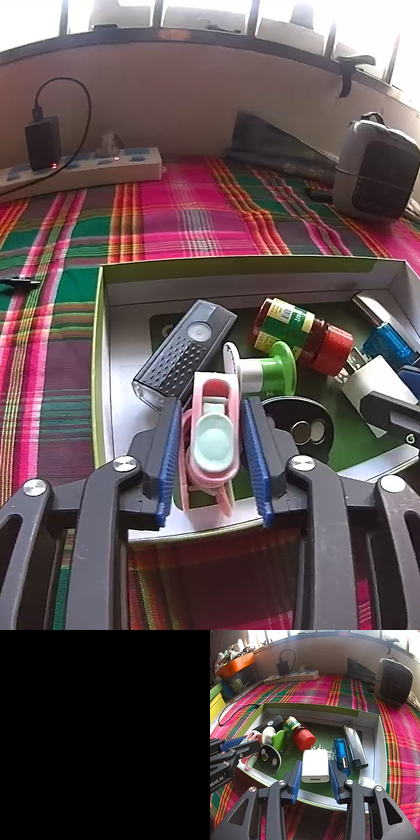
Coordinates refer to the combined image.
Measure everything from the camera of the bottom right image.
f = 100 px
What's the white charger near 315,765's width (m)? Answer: 0.030 m
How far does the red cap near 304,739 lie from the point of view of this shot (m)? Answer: 0.131 m
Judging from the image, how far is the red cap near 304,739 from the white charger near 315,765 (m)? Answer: 0.039 m
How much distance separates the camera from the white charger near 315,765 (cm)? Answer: 11.0 cm
